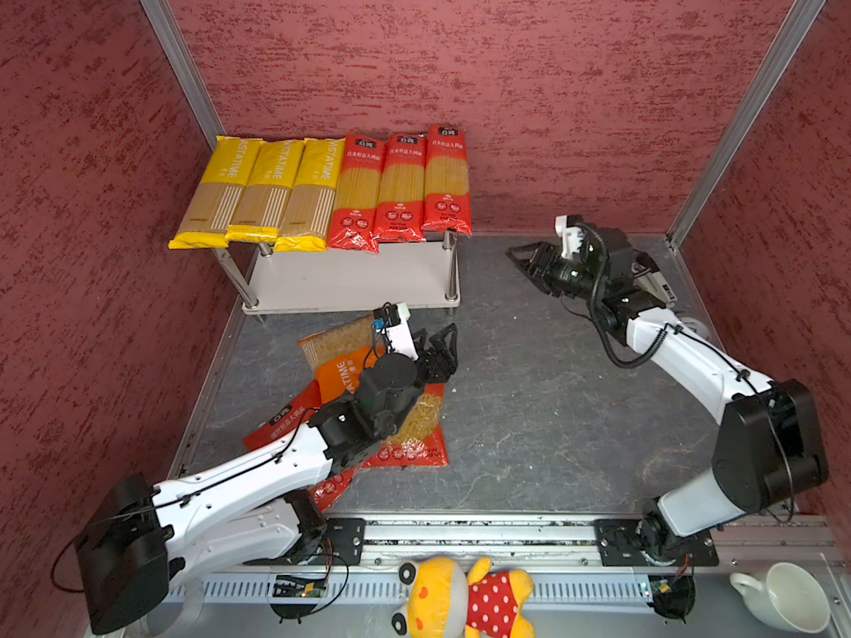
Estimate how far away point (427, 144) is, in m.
0.871
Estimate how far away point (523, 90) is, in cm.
93.1
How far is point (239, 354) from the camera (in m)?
1.001
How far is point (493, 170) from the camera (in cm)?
109.8
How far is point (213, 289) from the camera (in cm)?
103.5
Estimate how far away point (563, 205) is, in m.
1.178
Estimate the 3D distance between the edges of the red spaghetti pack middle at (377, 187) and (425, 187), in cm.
8.7
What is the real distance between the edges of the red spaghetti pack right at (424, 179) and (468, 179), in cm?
8.3
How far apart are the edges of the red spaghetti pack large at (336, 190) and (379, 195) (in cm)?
7.8
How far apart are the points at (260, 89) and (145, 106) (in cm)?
22.4
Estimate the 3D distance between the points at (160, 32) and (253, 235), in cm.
46.5
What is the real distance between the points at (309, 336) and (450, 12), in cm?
74.4
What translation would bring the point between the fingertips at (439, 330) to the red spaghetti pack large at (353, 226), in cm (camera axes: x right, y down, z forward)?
-14.4, -18.0, -3.0
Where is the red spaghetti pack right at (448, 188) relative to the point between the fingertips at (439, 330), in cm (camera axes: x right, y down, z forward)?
1.6, -25.6, 3.1
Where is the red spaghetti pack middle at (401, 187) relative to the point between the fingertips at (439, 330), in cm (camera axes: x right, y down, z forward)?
-6.9, -25.7, 2.5
